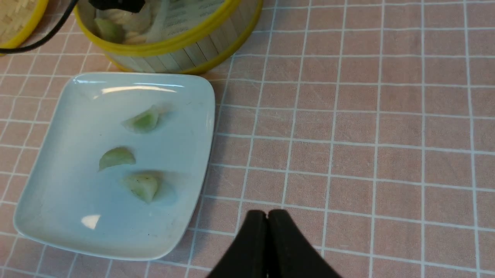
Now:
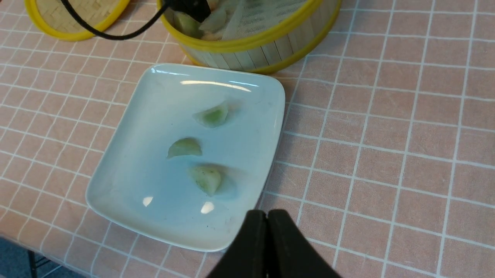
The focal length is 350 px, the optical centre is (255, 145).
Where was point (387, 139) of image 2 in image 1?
[315, 130]
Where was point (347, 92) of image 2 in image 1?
[274, 89]
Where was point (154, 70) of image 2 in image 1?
[76, 81]
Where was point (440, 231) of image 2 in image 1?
[369, 212]
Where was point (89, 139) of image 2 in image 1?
[12, 163]
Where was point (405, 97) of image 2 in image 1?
[327, 89]
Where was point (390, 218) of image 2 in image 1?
[323, 206]
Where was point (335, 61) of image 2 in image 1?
[260, 59]
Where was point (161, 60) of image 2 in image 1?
[84, 71]
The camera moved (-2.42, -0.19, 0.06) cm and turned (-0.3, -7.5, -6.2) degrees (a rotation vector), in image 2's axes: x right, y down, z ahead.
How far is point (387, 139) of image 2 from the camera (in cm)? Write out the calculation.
Match in image 1: (315, 130)
Lens distortion: small
Corrected for the turn = (315, 130) rotated by (0.3, 7.5, 6.2) degrees = (365, 137)
Parallax in x = 365 − 387 = -22 px
Pixels from centre = 365 − 255 = 110 px
Depth = (focal length × move right − pixels from centre × move ahead) / parallax = (350 × (-2.42) − 110 × 0.06) / (-22) = (-847 − 6.6) / (-22) = -853.6 / (-22) = 38.8 cm
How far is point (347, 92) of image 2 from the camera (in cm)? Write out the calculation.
Match in image 1: (274, 89)
Lens distortion: small
Corrected for the turn = (274, 89) rotated by (0.3, 7.5, 6.2) degrees = (327, 91)
Parallax in x = 327 − 347 = -20 px
Pixels from centre = 327 − 255 = 72 px
Depth = (focal length × move right − pixels from centre × move ahead) / parallax = (350 × (-2.42) − 72 × 0.06) / (-20) = (-847 − 4.32) / (-20) = -851.32 / (-20) = 42.6 cm
